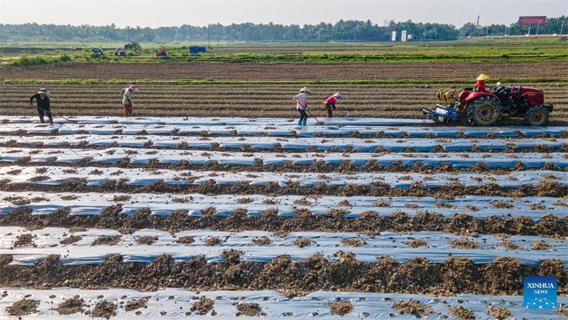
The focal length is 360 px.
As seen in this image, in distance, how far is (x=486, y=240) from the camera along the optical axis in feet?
17.0

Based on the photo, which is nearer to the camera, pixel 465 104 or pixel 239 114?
pixel 465 104

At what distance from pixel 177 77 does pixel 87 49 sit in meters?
32.4

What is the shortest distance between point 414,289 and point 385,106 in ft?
34.2

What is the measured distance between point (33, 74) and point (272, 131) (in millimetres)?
23814

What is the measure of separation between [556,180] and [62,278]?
344 inches

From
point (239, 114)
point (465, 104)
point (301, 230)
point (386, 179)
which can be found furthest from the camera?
point (239, 114)

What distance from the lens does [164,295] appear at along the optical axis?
171 inches

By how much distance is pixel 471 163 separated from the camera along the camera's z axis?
314 inches

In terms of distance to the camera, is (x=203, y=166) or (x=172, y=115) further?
(x=172, y=115)

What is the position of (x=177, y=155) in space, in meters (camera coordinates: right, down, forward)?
(-2.68, -0.12, 8.92)

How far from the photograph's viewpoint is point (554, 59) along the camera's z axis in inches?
1103

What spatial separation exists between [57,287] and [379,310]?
404 centimetres

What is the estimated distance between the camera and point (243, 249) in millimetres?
5160

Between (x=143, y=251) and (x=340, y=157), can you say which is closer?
(x=143, y=251)

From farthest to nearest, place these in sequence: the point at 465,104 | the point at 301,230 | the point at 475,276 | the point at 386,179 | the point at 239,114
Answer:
the point at 239,114
the point at 465,104
the point at 386,179
the point at 301,230
the point at 475,276

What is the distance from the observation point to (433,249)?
498cm

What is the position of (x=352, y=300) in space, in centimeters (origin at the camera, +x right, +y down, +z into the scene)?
(81, 166, 420)

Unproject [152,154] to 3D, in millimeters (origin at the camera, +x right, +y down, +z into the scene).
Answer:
(-3337, -135, 9000)

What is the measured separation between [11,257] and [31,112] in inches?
445

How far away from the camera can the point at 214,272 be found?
4.77m

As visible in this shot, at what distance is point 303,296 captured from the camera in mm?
4297

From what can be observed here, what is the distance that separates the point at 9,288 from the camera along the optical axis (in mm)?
4559
